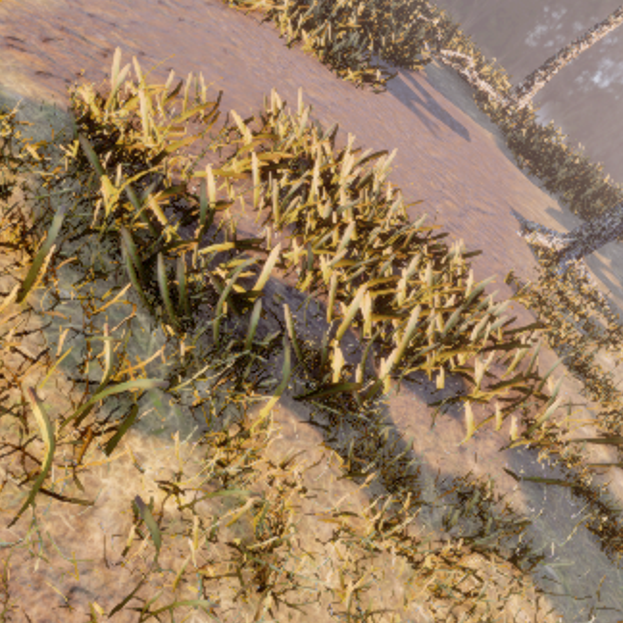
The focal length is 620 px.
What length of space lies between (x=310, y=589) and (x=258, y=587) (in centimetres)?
38

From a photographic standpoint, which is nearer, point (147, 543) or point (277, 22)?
point (147, 543)

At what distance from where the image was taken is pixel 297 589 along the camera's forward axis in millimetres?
4211

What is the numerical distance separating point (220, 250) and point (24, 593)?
14.7 ft

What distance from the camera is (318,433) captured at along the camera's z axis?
5988 mm

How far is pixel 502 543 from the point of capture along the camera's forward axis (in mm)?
6709

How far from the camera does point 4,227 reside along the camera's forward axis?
4.81 meters

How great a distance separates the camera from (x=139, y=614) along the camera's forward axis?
11.5ft

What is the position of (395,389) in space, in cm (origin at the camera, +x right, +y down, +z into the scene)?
(98, 99, 759)

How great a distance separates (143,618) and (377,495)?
115 inches

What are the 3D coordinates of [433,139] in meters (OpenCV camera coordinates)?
(3.42, -4.86, 19.32)

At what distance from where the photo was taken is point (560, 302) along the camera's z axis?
49.4 feet

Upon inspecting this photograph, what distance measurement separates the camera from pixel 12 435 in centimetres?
379

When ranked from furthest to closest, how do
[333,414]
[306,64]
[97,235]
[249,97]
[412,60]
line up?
[412,60] > [306,64] > [249,97] > [333,414] > [97,235]

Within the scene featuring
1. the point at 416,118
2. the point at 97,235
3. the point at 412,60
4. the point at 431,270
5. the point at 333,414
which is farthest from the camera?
the point at 412,60

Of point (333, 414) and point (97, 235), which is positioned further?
point (333, 414)

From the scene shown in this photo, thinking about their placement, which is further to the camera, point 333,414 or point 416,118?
point 416,118

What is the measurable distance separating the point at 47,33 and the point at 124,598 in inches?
313

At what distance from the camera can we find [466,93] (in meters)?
29.8

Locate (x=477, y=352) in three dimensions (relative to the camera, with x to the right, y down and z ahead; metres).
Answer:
(2.53, 0.71, 9.92)

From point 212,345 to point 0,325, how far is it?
6.06ft

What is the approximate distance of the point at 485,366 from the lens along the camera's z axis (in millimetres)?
8987

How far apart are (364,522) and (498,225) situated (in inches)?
498
